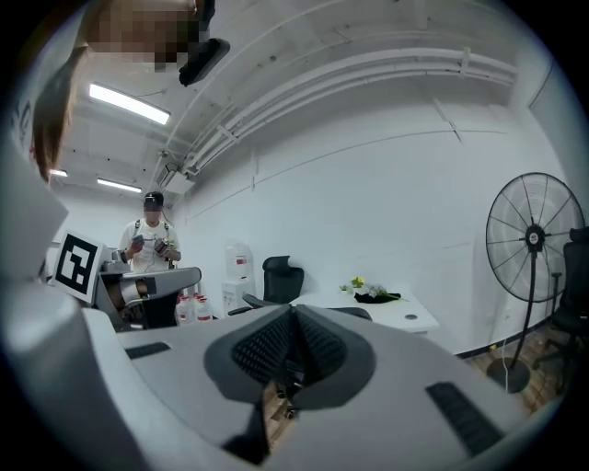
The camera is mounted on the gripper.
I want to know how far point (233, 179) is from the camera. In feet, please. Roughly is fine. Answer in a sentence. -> The depth is 7 feet.
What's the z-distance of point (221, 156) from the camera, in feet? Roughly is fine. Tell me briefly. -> Around 8 feet.
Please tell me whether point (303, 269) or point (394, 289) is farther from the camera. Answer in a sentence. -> I think point (303, 269).
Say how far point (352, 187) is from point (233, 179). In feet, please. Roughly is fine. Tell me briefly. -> About 6 feet.
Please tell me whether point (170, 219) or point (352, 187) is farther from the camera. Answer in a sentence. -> The more distant is point (170, 219).
